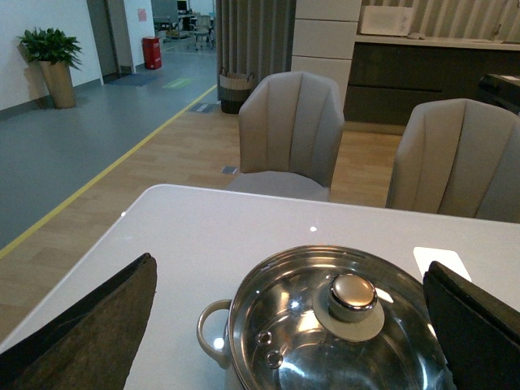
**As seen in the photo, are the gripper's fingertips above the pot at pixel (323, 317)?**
yes

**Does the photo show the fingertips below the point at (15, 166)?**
yes

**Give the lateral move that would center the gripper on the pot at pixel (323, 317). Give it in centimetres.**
right 5.4 cm

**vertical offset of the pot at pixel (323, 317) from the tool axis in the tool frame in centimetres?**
down 18.6 cm

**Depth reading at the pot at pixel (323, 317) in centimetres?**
31.3 cm

